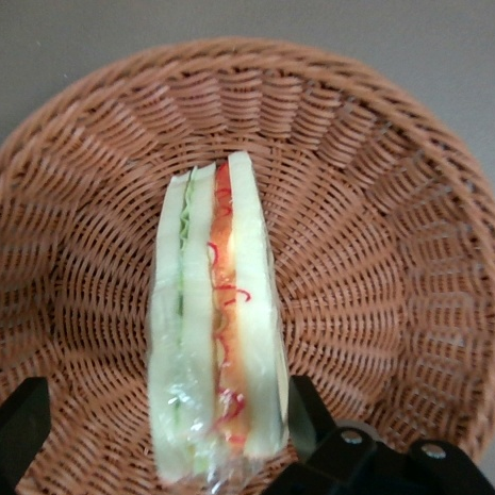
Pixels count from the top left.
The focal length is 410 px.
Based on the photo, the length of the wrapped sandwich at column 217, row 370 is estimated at 6 in.
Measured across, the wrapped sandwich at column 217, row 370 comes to 2 in.
